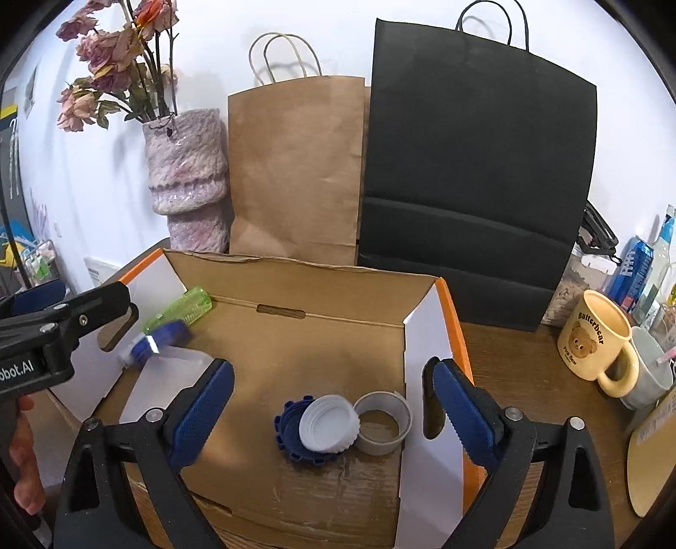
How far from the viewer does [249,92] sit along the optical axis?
26.5 cm

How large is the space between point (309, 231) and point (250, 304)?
116 mm

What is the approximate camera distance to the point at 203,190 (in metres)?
0.312

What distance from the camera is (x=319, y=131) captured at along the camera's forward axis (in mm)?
262

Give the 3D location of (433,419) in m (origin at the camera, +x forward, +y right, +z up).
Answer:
(0.148, 0.066, -0.089)

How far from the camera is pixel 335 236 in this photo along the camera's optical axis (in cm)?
31.7

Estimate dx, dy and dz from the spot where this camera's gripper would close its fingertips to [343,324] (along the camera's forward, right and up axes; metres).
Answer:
(0.143, 0.008, -0.004)

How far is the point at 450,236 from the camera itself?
24.2cm

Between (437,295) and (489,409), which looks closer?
(489,409)

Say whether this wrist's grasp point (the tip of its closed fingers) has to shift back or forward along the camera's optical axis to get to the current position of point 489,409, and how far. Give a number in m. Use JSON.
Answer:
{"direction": "back", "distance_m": 0.061}

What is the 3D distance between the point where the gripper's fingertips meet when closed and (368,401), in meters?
0.076

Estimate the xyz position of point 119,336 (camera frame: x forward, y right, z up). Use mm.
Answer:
(197, -222, -52)

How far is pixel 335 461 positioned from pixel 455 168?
0.874ft

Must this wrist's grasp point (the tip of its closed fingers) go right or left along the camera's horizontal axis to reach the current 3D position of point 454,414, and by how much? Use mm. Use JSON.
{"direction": "right", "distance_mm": 45}

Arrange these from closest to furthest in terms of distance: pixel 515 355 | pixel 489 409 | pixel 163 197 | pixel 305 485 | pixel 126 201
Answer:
pixel 489 409, pixel 305 485, pixel 515 355, pixel 163 197, pixel 126 201

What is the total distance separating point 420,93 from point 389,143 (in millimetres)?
60

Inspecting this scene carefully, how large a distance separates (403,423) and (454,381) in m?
0.104

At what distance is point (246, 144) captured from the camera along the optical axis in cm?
30.2

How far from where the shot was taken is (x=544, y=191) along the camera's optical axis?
18.3 cm

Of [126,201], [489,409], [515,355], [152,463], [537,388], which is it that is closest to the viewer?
[152,463]

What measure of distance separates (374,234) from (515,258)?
15.9 cm

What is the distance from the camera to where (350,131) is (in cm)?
25.8

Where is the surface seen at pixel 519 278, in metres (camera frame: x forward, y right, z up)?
(0.237, 0.208, 0.009)

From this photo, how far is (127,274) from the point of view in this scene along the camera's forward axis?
0.715 ft

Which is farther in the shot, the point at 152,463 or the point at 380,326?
the point at 380,326

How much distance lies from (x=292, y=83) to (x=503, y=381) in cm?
40.7

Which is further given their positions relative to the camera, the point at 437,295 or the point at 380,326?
the point at 380,326
